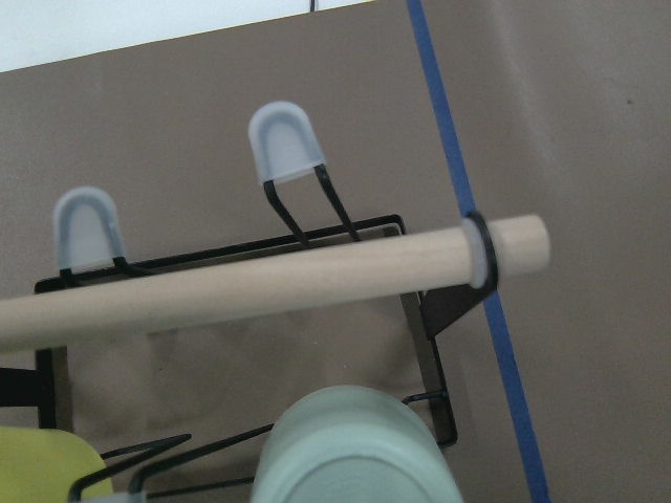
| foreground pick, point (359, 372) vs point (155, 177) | point (359, 372) |
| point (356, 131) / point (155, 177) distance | 140 mm |
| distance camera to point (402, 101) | 331 mm |
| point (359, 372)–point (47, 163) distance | 259 mm |
